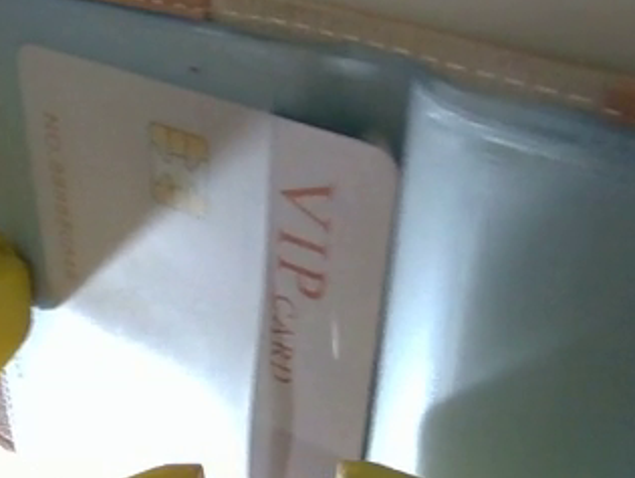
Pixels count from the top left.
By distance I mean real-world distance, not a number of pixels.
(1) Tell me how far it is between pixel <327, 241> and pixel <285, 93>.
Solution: 1.8 centimeters
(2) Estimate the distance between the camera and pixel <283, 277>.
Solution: 9.9 centimeters
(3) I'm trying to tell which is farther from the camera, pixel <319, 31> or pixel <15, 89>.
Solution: Pixel <15, 89>
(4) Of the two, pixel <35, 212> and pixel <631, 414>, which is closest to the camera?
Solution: Pixel <631, 414>
